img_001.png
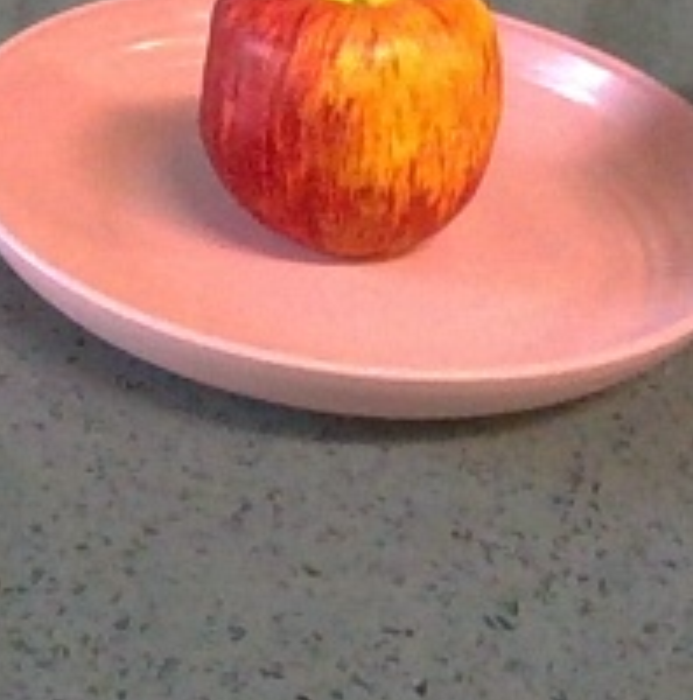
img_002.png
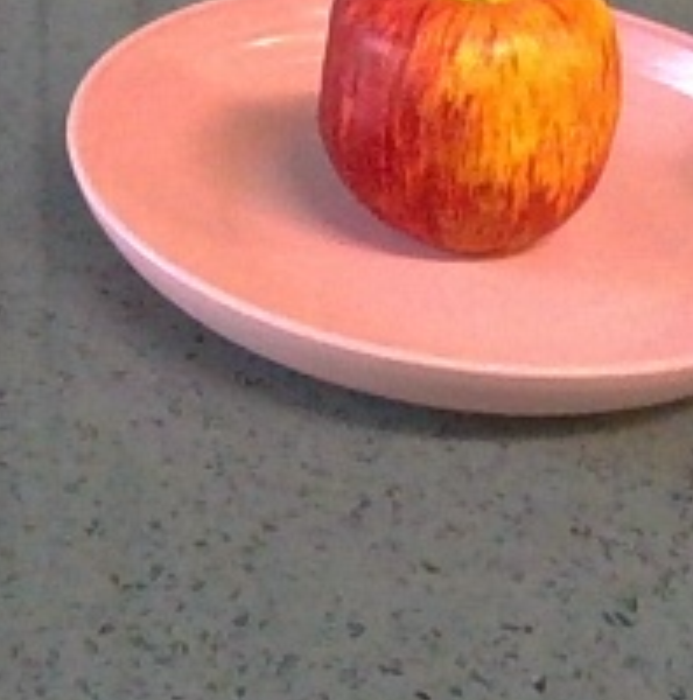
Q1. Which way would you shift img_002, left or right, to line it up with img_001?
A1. left

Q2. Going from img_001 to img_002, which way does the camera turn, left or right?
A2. left

